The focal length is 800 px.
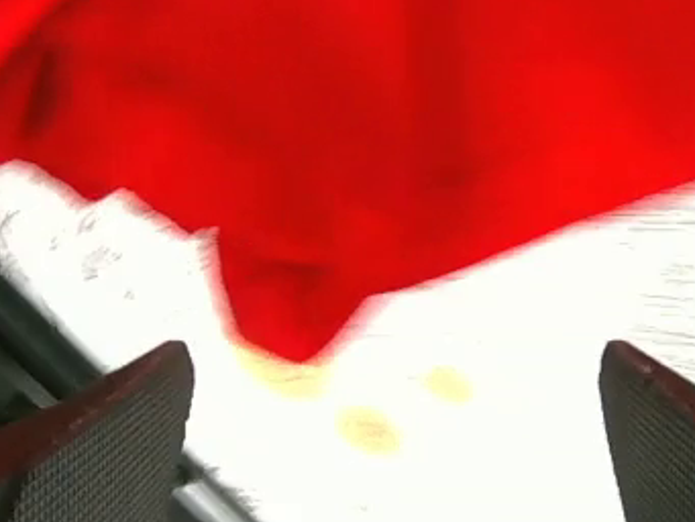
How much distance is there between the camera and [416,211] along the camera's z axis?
0.703 feet

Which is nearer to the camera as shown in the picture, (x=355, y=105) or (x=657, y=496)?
(x=657, y=496)

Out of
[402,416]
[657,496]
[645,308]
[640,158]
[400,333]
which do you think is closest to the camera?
[657,496]

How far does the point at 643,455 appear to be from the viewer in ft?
0.39

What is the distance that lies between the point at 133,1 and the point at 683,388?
0.492 feet

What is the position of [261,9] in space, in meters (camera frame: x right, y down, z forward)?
(-0.020, -0.059, 0.189)

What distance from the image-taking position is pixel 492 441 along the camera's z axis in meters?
0.27

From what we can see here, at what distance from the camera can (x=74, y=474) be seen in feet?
0.32

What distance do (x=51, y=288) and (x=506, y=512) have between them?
0.18 metres

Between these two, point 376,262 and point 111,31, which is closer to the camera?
point 111,31

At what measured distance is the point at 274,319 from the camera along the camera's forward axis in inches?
9.32

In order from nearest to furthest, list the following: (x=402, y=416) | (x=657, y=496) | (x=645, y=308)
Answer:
(x=657, y=496) → (x=645, y=308) → (x=402, y=416)

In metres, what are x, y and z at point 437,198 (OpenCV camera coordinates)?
(0.024, -0.017, 0.212)

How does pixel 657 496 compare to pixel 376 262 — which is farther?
pixel 376 262

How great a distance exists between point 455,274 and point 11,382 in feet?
0.59

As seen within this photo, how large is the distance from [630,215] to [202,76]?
4.51 inches

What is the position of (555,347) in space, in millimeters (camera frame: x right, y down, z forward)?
(62, 26, 236)

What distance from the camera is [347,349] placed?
0.846 feet

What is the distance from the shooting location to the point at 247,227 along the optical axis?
0.22 meters

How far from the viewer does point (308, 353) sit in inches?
9.42

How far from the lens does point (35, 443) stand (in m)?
0.10

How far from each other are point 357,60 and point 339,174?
0.100 ft

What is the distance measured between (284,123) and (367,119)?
0.02 m
